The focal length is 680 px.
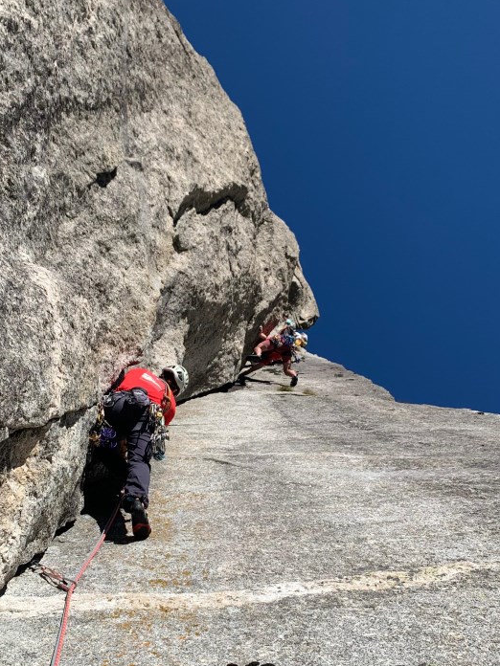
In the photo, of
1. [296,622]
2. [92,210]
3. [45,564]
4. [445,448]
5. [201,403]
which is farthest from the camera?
[201,403]

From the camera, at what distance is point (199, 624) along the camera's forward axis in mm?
4891

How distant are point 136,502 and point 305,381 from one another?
11433 millimetres

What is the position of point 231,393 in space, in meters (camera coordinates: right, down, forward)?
(-0.41, 1.33, 14.64)

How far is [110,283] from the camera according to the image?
7819 millimetres

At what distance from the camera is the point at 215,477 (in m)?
8.12

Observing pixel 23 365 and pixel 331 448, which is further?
pixel 331 448

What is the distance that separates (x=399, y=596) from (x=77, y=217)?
192 inches

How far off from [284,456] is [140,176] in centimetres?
418

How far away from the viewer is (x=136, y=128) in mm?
9226

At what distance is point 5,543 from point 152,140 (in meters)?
6.26

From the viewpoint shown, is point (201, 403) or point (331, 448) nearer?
point (331, 448)

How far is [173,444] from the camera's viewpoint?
9.57 m

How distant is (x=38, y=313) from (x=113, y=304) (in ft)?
7.21

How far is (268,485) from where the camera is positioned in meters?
7.84

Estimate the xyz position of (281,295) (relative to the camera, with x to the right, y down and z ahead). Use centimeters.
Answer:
(82, -98, 1804)

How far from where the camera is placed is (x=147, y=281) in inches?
350

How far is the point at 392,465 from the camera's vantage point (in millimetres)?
8578

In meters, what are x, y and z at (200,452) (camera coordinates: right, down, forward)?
(-0.68, 1.65, 9.22)

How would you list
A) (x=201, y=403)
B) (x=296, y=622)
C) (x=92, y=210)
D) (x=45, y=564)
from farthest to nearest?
(x=201, y=403) → (x=92, y=210) → (x=45, y=564) → (x=296, y=622)

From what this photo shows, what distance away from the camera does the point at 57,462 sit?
239 inches

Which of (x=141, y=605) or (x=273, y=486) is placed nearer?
(x=141, y=605)

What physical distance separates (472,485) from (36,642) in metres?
5.14
